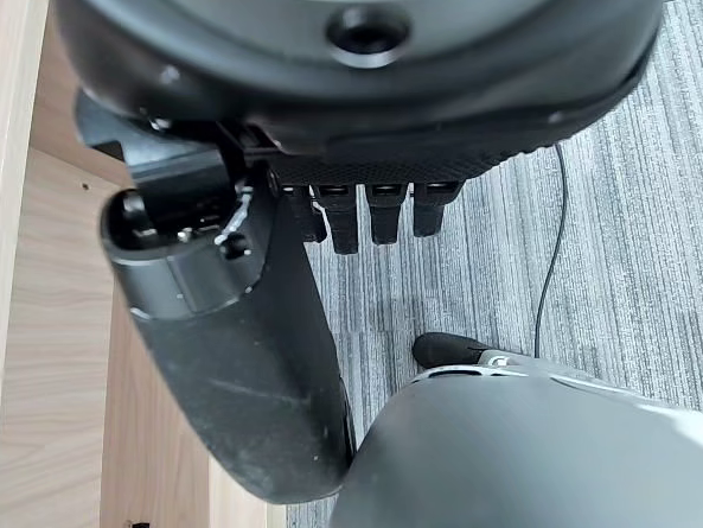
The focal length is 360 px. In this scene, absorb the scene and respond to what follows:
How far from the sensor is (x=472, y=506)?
7.1 centimetres

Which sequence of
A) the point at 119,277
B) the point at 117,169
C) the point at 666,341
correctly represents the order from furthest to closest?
1. the point at 117,169
2. the point at 666,341
3. the point at 119,277

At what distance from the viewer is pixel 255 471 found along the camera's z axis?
0.093 meters

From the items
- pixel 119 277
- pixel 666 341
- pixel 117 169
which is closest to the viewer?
pixel 119 277

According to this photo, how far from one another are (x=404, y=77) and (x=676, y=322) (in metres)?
0.637

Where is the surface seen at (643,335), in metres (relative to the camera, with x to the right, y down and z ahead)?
(0.406, 0.100, 0.504)

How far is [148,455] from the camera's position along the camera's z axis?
1.927ft

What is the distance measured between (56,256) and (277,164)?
27.99 inches

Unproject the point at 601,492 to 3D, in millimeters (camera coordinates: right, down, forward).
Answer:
(49, 45, 70)

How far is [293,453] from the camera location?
0.091 m

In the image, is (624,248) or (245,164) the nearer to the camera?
(245,164)

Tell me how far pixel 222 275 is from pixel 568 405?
97 millimetres

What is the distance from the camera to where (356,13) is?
43 mm

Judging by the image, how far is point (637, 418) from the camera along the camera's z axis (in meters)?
0.093

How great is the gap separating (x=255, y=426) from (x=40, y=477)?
0.689 metres

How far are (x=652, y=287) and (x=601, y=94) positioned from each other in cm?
60.3

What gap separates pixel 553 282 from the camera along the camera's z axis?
0.541 meters

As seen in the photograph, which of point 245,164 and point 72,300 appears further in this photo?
point 72,300

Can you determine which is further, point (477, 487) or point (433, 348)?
point (433, 348)

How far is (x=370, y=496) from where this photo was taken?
0.282 feet

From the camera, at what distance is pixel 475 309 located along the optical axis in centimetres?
55.7

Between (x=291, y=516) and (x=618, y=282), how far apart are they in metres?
0.621

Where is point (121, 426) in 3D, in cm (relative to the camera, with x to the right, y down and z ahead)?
(-40.2, 28.4, 61.4)
